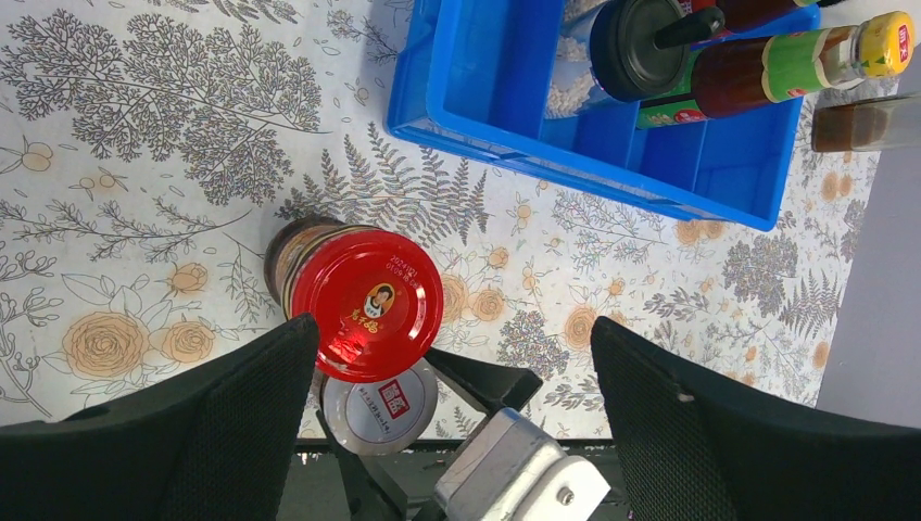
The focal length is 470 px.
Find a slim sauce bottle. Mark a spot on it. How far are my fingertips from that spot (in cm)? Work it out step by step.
Where the fingertips would meet: pixel (456, 324), depth ≈ 14.9 cm
Slim sauce bottle: pixel (756, 73), depth ≈ 29.8 cm
Ahead = object depth − fingertip depth = 29.8 − 14.9 = 14.9 cm
Right of the fingertips ≈ 19.2 cm
Down from the fingertips ≈ -14.3 cm
Total distance = √(ahead² + right² + down²) = √(14.9² + 19.2² + (-14.3)²) = 28.2 cm
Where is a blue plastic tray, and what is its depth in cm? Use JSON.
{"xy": [679, 174], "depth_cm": 39.9}
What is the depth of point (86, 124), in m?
0.247
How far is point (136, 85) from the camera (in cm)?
25.5
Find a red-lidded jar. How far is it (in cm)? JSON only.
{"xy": [350, 274], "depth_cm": 18.6}
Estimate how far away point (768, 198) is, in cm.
41.1
